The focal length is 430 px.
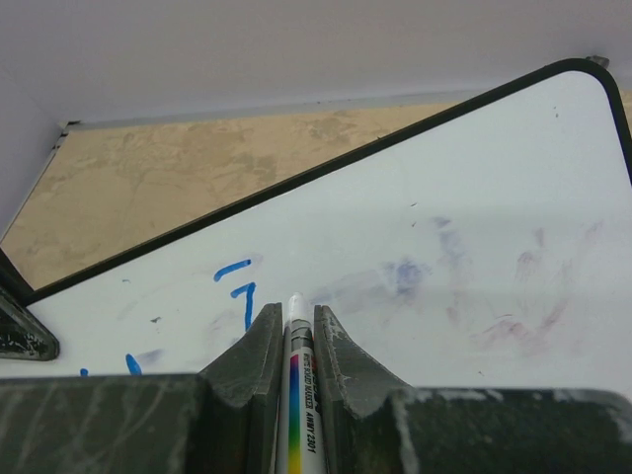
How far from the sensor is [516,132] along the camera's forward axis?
0.208 metres

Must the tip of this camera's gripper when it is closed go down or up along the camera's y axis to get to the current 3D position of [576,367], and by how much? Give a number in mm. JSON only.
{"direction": "down", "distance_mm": 44}

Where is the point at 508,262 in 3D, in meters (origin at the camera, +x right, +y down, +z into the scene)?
(0.098, 0.013, 0.221)

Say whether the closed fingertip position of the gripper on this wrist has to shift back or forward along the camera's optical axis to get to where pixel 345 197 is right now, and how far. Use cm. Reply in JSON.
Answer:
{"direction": "forward", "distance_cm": 6.2}

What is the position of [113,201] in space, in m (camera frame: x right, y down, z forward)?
(-0.294, -0.051, 0.613)

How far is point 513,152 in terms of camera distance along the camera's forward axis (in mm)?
210

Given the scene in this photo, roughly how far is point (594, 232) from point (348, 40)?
39.5 centimetres

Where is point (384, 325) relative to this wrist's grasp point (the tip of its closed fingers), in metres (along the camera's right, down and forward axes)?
(0.040, 0.017, 0.071)

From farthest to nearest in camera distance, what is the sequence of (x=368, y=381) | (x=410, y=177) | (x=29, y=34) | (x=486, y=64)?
(x=29, y=34), (x=486, y=64), (x=410, y=177), (x=368, y=381)

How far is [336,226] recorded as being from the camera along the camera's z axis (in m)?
0.211

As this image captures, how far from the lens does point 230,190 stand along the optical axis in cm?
55.6

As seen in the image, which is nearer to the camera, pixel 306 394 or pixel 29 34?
pixel 306 394

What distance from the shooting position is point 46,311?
0.217 m

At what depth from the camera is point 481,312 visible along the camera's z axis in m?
0.224

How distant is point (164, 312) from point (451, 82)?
1.530ft

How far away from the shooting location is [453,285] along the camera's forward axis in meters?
0.219

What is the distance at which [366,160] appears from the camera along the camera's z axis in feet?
0.680

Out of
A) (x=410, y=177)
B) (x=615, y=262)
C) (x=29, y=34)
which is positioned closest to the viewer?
(x=410, y=177)

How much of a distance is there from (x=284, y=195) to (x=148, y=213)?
0.428 meters

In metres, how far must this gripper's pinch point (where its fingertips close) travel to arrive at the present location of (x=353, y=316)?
0.074

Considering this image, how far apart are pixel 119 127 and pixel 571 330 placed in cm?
70.6

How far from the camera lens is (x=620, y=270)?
9.06 inches

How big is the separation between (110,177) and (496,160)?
59.4 cm

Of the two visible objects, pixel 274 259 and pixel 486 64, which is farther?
pixel 486 64

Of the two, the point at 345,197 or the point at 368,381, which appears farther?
the point at 345,197

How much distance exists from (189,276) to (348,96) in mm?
443

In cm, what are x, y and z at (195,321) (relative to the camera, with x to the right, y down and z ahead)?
(-6.2, 4.3, 21.6)
